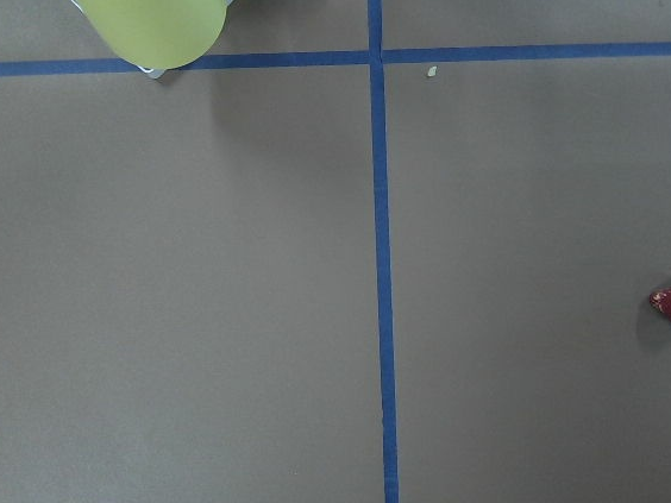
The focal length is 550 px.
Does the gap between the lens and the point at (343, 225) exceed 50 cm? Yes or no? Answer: No.
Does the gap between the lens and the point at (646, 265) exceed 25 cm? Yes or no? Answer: Yes.
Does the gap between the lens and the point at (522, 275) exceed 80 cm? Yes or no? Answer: No.
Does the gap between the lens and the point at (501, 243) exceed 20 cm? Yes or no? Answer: Yes.
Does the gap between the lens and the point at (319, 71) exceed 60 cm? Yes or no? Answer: No.
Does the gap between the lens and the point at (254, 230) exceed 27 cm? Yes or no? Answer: Yes.
